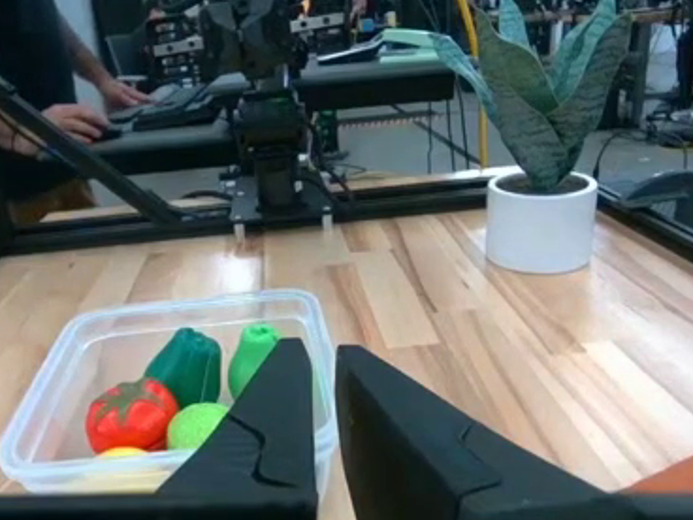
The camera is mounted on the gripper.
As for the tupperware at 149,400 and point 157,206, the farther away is point 157,206.
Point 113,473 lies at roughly 25.9cm from the camera.
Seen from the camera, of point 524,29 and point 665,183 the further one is point 665,183.
